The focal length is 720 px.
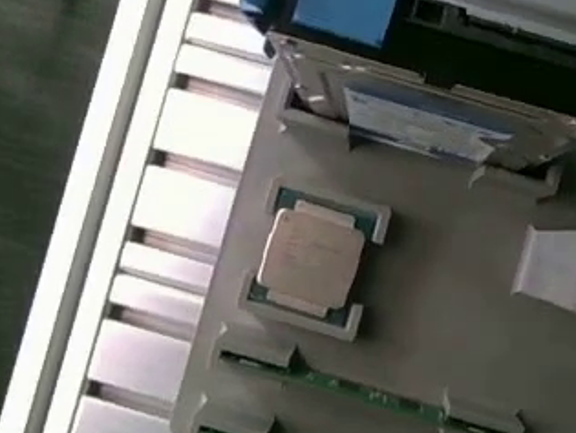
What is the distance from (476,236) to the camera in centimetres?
34.0

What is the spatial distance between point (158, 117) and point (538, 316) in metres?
0.212

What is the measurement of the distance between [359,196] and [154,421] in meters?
0.151

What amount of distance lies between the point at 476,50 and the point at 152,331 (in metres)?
0.233

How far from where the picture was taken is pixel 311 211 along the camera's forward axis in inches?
13.29

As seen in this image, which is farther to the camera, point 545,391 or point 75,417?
point 75,417

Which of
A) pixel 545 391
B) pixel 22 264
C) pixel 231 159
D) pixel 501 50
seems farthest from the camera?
pixel 22 264

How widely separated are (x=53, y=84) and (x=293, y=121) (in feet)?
3.450

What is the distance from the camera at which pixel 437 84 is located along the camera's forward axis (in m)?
0.198

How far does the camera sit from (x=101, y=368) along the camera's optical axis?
0.370 m

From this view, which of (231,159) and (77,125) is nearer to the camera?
(231,159)

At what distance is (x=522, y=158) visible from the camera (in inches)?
10.54

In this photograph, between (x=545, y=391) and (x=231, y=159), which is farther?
(x=231, y=159)

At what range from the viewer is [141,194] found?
14.54 inches

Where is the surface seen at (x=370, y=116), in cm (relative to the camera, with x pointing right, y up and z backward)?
(3.3, 3.9, -28.1)

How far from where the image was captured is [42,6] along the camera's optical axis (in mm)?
1283

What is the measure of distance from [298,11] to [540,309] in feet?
0.679

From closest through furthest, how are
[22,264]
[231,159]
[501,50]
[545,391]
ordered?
[501,50], [545,391], [231,159], [22,264]

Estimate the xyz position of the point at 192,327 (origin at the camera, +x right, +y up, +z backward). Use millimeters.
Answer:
(-47, -56, -366)

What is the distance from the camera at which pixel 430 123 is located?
25.5 cm

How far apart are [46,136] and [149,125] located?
3.162ft

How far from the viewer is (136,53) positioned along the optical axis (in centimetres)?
37.3

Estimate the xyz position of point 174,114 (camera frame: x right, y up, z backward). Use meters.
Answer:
(-0.056, 0.051, -0.368)
